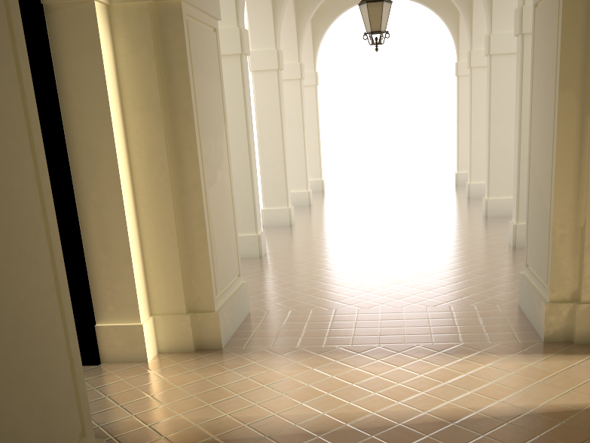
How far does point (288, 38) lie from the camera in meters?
19.4

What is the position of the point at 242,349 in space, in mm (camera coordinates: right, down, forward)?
(-589, 1418, 7245)

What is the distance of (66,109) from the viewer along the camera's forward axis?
6.80 m

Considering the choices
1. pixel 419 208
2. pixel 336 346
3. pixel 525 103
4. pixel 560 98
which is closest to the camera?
pixel 560 98

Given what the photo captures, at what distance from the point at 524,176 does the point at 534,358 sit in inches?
234

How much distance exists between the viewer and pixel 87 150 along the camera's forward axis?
6829mm

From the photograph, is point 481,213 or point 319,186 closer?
point 481,213

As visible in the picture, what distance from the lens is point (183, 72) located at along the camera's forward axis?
6.98 m

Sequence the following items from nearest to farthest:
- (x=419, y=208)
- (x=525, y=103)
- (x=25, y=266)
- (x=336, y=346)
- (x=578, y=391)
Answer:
(x=25, y=266)
(x=578, y=391)
(x=336, y=346)
(x=525, y=103)
(x=419, y=208)

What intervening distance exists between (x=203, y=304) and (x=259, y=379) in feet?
4.48

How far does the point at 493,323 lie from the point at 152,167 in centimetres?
420

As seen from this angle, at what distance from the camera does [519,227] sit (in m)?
11.7

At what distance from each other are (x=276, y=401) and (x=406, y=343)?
1.93m

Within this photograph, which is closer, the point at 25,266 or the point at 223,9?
the point at 25,266

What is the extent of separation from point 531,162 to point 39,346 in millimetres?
5950

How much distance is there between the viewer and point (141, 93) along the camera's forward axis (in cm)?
697

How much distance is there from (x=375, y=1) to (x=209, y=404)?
6437mm

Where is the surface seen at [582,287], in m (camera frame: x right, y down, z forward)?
(2.95, 0.67, 6.61)

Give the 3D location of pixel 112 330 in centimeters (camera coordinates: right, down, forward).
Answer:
(-194, 117, 704)

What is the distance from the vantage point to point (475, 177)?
63.1 ft

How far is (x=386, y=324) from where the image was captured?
25.5 feet

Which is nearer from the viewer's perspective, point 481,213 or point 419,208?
point 481,213

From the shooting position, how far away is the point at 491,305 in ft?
27.2
